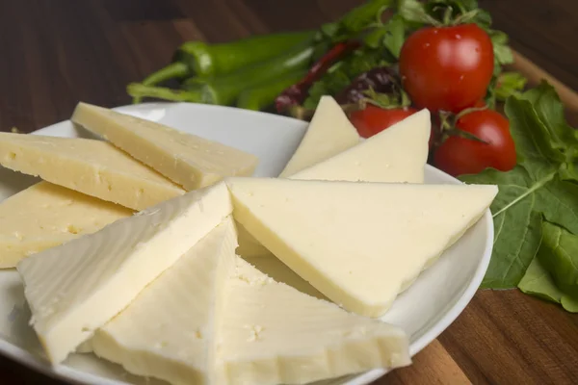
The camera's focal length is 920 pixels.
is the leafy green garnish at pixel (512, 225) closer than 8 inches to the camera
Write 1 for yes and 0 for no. 0
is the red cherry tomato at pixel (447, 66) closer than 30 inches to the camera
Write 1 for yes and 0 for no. 1
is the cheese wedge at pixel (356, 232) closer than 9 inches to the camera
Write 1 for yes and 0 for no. 0
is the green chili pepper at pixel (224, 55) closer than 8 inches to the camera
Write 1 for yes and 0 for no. 0
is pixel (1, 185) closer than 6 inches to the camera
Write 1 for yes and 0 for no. 0
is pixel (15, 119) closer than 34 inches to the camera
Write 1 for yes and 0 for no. 1
